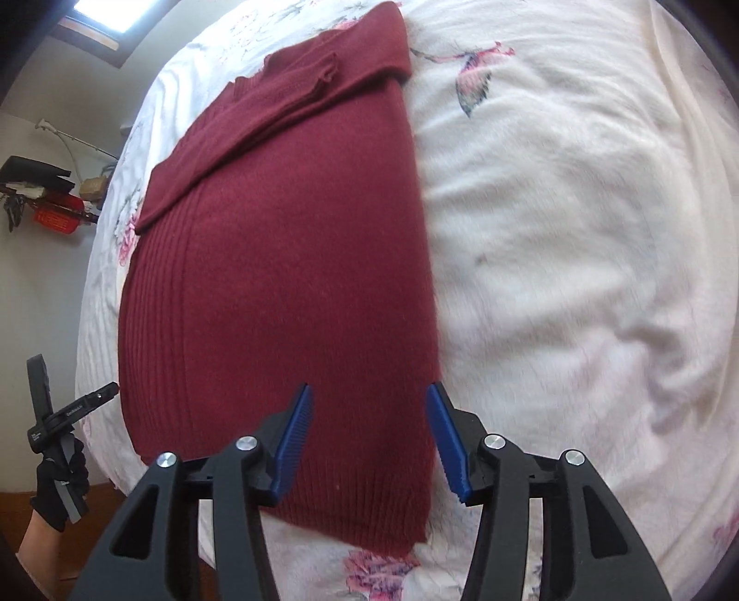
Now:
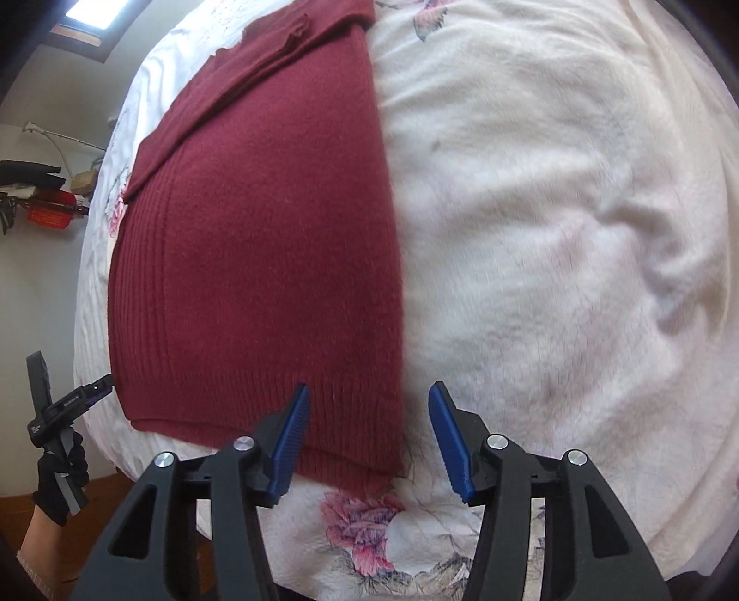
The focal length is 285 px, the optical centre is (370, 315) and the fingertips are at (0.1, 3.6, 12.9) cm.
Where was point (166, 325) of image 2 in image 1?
[187, 383]
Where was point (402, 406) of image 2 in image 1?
[429, 494]
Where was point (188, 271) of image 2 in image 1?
[211, 336]
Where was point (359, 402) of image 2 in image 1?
[390, 488]
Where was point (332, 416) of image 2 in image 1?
[363, 496]
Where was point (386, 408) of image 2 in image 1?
[414, 495]
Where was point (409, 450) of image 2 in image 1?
[430, 523]
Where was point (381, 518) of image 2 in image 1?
[398, 571]
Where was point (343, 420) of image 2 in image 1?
[374, 500]
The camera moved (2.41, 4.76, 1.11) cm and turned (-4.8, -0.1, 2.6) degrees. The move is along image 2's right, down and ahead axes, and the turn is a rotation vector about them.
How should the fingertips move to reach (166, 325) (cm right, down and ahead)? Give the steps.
Same point in image 1: (187, 383)
Lens distortion: too large to triangulate
Estimated depth ≈ 23.2 cm
Right of the camera ≈ -20.5 cm
Down from the camera ≈ 1.0 cm
From the fingertips = (right, down, depth) - fingertips = (-20.5, 1.0, 23.2) - (0.1, 3.6, 12.9) = (-20.6, -2.6, 10.3) cm
Would closing now pinch that exact spot? no
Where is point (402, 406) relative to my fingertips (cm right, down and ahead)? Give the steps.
Same point in image 1: (429, 494)
Lens distortion: too large to triangulate
Estimated depth ≈ 14.2 cm
Right of the camera ≈ 1.6 cm
Down from the camera ≈ 4.7 cm
From the fingertips = (right, down, depth) - fingertips = (1.6, 4.7, 14.2) - (0.1, 3.6, 12.9) = (1.5, 1.1, 1.3) cm
Would closing now pinch that exact spot? maybe
